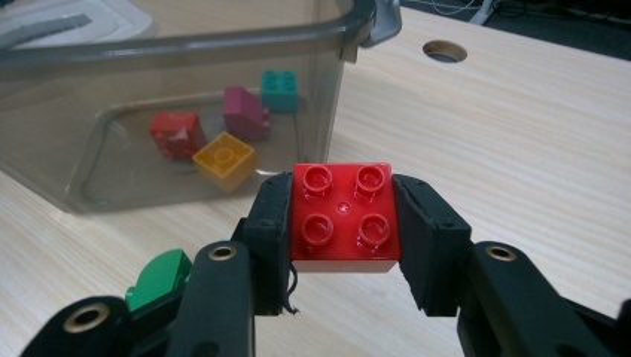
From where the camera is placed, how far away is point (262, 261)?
69mm

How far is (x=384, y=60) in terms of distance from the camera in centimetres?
35.7

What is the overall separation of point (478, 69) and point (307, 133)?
255 mm

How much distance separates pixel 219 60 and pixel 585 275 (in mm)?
248

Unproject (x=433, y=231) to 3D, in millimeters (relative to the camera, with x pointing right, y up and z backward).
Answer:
(26, -11, -69)

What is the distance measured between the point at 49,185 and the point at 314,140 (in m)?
0.16

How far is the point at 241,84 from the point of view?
0.501 ft

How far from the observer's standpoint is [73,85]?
13.7cm

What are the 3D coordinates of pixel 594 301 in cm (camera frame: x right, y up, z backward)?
(16.9, -7.3, -19.3)

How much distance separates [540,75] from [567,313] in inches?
14.94

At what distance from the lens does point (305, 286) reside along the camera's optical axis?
0.649ft

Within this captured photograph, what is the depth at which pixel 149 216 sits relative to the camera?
229 mm

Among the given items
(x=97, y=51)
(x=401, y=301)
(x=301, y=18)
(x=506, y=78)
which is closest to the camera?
(x=97, y=51)

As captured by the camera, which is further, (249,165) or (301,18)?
(301,18)

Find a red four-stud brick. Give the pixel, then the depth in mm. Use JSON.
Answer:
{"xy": [343, 210], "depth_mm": 95}

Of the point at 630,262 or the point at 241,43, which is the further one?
the point at 630,262

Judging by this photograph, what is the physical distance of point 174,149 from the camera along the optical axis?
0.18 metres

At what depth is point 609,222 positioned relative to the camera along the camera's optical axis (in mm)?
227
